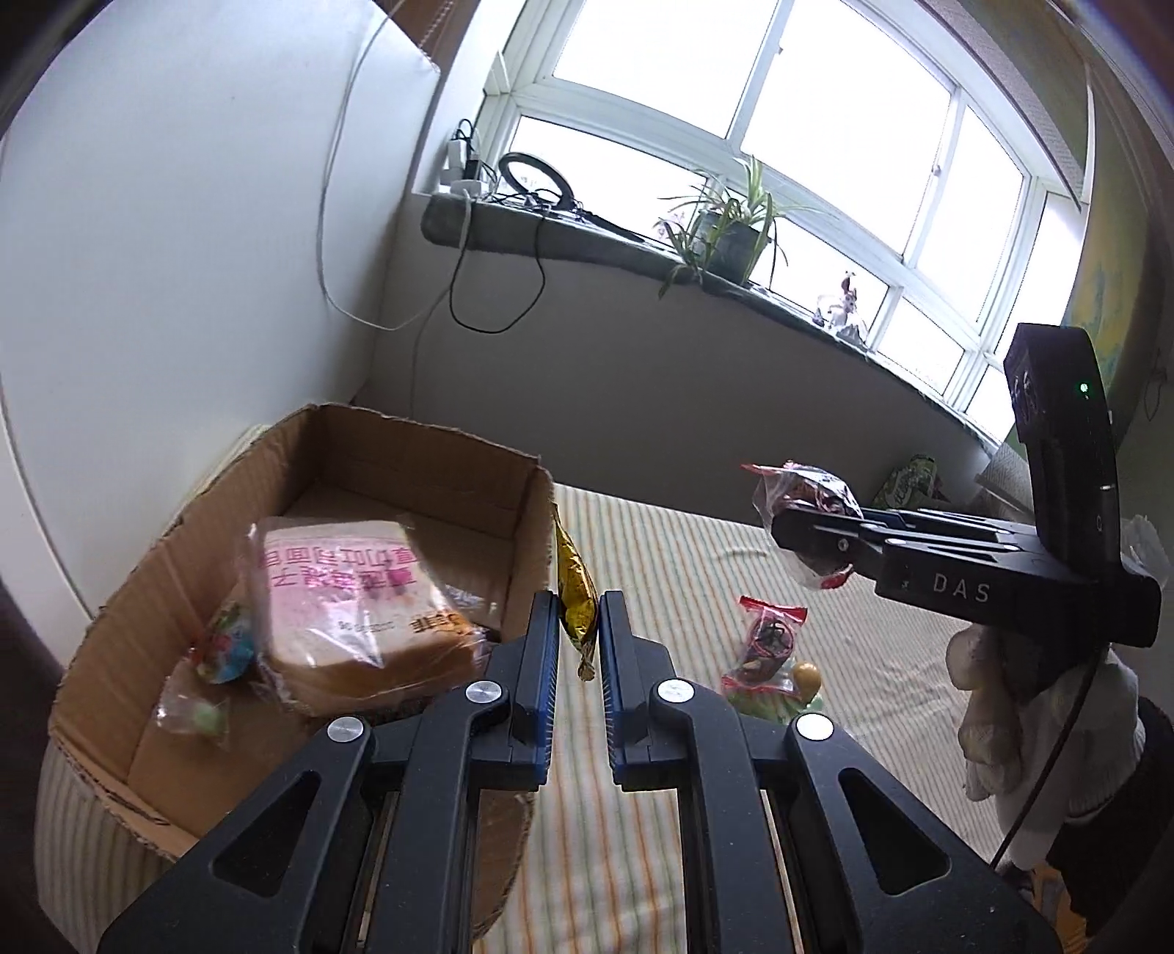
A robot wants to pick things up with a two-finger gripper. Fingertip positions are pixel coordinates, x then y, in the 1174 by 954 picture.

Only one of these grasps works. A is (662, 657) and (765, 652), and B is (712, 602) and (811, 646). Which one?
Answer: B

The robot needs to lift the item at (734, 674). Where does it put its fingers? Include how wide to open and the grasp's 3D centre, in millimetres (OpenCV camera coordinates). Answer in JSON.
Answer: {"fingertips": [[732, 630], [825, 683]], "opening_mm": 85, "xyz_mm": [140, 118, 276]}

